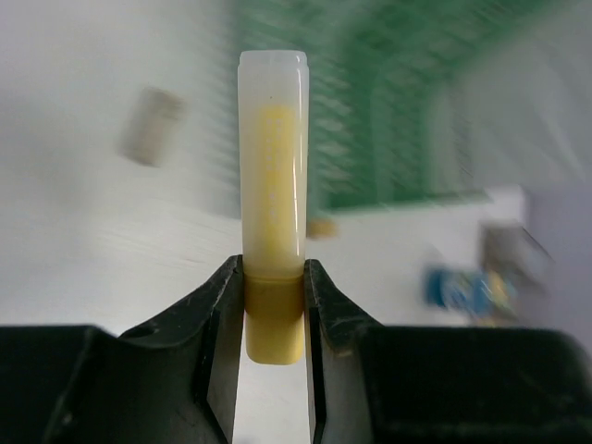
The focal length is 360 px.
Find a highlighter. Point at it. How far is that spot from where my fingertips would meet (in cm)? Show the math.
Where the fingertips would meet: at (275, 266), depth ~ 14.9 cm
Highlighter: at (272, 76), depth ~ 12.0 cm
Forward = object depth - fingertip depth = 12.0 - 14.9 = -2.9 cm
Right of the fingertips ~ 0.0 cm
Down from the fingertips ~ -6.6 cm
Total distance = sqrt(forward**2 + right**2 + down**2) = sqrt((-2.9)**2 + 0.0**2 + (-6.6)**2) = 7.2 cm
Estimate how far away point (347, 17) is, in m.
0.36
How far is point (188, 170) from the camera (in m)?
0.31
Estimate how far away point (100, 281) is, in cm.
25.7
